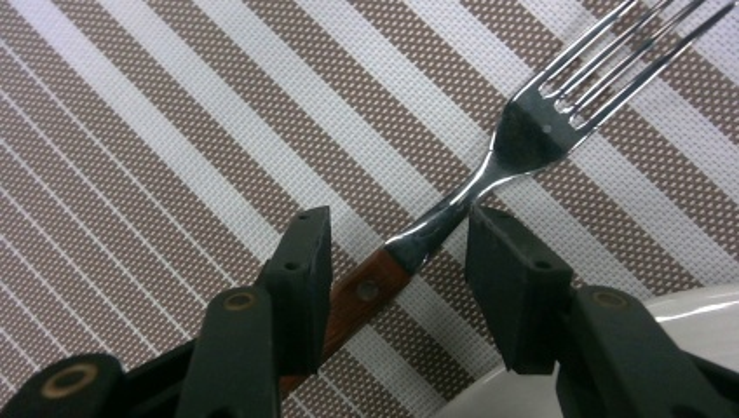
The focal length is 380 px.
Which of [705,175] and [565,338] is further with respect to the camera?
[705,175]

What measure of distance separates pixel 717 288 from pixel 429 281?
0.067 meters

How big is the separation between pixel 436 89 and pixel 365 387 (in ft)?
0.318

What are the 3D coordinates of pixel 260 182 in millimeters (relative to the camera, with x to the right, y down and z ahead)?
(-35, -9, 122)

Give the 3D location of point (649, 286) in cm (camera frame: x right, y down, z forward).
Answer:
(8.3, 2.3, 11.0)

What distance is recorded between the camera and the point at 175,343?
0.127 metres

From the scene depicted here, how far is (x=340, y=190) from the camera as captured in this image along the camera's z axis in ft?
0.393

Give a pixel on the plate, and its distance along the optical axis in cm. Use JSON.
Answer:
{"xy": [687, 305], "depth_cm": 8.0}

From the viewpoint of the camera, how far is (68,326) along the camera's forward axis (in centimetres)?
13.1

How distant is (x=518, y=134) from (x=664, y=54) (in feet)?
0.155

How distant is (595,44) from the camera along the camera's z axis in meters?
0.111

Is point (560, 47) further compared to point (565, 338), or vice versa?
point (560, 47)

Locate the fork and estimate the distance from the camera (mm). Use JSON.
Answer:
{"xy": [488, 164], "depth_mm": 114}

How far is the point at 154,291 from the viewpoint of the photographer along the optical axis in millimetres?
127

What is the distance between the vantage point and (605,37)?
110 mm

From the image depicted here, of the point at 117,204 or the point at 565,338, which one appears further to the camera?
the point at 117,204

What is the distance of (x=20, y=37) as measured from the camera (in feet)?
0.430

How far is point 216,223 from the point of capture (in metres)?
0.125

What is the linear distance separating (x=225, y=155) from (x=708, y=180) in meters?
0.146
